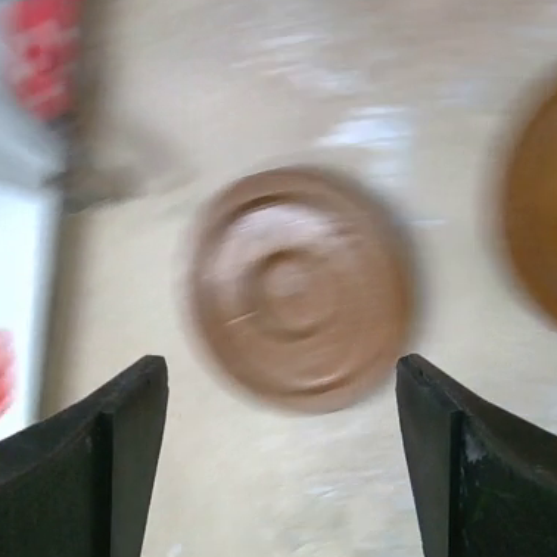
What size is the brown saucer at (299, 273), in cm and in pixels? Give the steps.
Real size: about 11.1 cm
Edge pixels: (302, 168), (302, 410)
Size in the image = 410 - 168 = 242 px
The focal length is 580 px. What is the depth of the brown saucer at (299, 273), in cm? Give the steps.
Distance from the camera = focal length * real size / size in the image = 580 * 11.1 / 242 = 26.6 cm
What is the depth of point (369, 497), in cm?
27.2
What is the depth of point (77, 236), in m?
0.308
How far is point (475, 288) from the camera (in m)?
0.229
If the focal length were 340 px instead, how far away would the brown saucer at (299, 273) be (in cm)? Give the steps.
Distance from the camera = focal length * real size / size in the image = 340 * 11.1 / 242 = 15.6 cm
